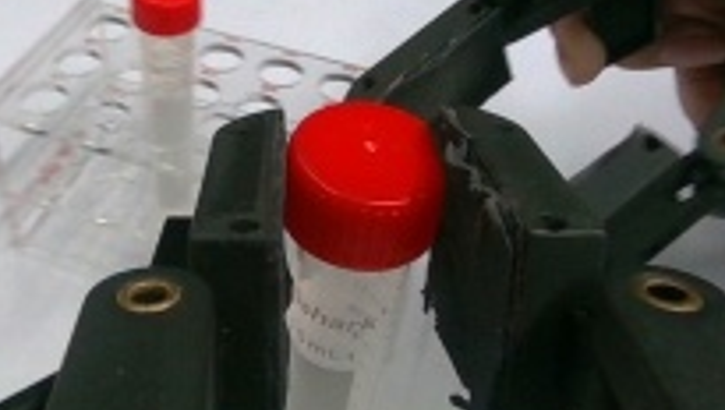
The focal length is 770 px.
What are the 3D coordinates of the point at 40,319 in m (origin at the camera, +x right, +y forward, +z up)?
(-0.120, 0.279, -0.043)

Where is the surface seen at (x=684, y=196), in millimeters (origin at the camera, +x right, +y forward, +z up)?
(58, 146, 2)

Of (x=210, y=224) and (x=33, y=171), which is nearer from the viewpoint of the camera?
(x=210, y=224)

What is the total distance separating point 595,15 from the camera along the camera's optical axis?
19.1cm

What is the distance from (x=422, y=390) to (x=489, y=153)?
0.689 feet

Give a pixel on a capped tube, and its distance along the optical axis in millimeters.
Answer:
(348, 309), 99 millimeters

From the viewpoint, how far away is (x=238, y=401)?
77 millimetres

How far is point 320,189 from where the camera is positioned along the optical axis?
0.279 ft

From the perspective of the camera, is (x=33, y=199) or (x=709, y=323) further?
(x=33, y=199)

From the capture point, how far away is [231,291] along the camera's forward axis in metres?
0.073

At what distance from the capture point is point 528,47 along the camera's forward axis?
443 mm

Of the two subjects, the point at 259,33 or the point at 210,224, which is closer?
the point at 210,224

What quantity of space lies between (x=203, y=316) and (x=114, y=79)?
0.227 metres

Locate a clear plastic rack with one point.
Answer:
(122,121)

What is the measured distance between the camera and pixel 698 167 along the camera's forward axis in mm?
137

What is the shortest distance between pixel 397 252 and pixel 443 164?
12mm

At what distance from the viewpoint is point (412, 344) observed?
0.297m

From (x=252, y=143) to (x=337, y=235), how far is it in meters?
0.014

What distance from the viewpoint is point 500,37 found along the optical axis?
17.2 cm
